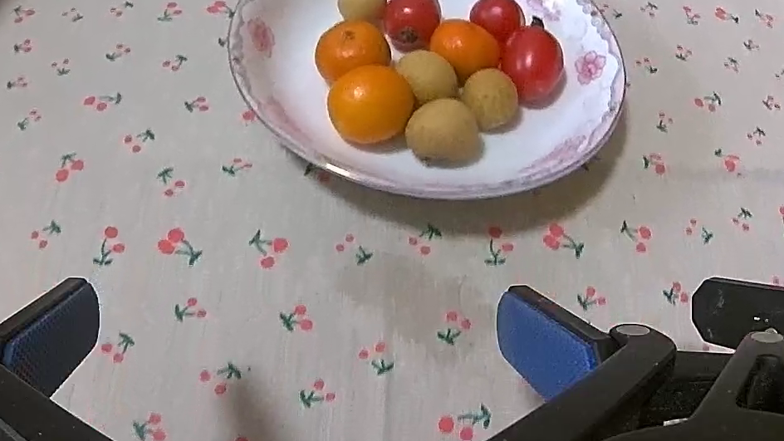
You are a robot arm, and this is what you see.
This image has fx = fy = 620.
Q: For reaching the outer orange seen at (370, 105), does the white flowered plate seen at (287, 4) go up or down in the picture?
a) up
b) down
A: b)
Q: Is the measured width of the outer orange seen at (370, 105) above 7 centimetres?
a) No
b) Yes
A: a)
